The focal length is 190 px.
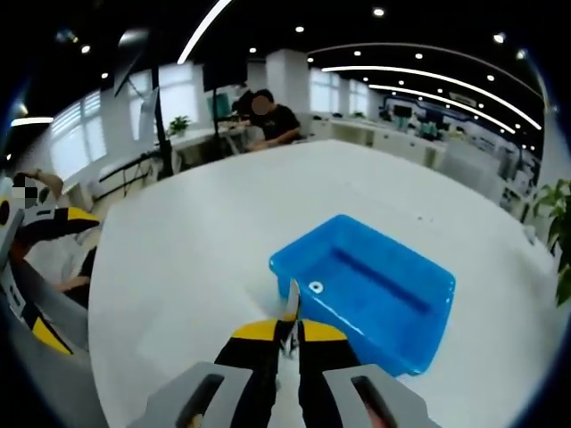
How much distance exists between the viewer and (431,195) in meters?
0.431

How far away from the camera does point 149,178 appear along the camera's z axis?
1765 mm

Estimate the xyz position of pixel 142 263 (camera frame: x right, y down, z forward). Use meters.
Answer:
(-0.240, 0.061, 0.238)

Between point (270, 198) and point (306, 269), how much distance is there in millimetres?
212

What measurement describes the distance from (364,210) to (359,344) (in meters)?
0.281

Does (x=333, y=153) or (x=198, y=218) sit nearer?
(x=198, y=218)

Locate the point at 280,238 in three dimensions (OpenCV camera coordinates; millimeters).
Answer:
(-12, 19, 291)

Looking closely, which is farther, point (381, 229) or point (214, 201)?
point (214, 201)

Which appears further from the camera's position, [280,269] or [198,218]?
[198,218]

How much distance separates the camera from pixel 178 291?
204 mm

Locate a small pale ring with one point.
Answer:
[316, 286]

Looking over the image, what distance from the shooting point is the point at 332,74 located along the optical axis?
146.55 inches

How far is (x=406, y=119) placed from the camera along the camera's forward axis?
11.823 ft

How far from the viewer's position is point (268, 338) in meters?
0.077

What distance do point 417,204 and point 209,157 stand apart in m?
2.517

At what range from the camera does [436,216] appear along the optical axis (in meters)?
0.342

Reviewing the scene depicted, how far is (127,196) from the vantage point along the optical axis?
1.575 feet

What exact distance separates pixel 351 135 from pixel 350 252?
10.942 ft
